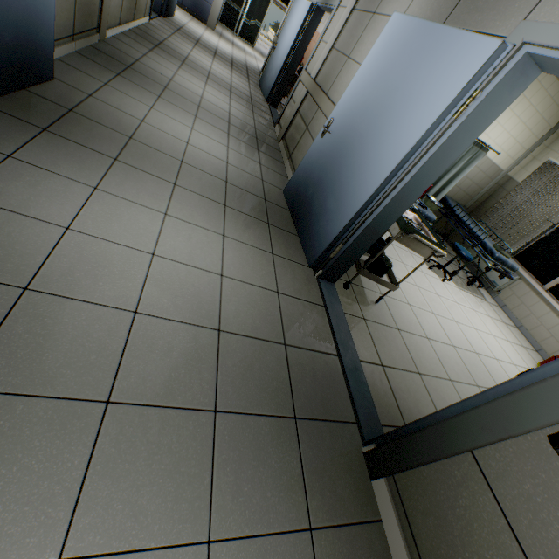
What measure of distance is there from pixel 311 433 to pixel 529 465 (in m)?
0.99

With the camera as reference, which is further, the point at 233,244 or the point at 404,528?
the point at 233,244

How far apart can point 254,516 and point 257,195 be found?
9.72ft

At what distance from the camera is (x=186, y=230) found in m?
2.28

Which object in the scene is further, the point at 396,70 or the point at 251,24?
the point at 251,24

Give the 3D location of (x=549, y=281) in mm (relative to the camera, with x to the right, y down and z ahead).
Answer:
(5153, 42, 5328)

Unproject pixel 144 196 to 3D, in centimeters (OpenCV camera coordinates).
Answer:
(-110, -67, 228)

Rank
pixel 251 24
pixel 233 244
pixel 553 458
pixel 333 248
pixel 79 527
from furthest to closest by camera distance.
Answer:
1. pixel 251 24
2. pixel 333 248
3. pixel 233 244
4. pixel 553 458
5. pixel 79 527

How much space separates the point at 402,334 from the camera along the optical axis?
2.98m

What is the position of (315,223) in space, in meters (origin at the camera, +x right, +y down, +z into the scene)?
(0.38, -0.59, 2.90)

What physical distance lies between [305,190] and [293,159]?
145cm

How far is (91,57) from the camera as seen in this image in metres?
3.49

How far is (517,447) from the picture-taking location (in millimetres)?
1157

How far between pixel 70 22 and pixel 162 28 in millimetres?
4502

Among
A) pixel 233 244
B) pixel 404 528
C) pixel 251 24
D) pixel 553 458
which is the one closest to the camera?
pixel 553 458

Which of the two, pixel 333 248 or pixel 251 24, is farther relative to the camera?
pixel 251 24

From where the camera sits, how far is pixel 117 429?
47.3 inches

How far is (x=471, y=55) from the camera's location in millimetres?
1801

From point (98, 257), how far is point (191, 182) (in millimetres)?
1387

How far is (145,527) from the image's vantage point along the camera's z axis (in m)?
1.05

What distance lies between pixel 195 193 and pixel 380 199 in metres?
1.70

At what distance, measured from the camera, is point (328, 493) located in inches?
58.4

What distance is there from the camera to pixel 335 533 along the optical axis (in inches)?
54.2
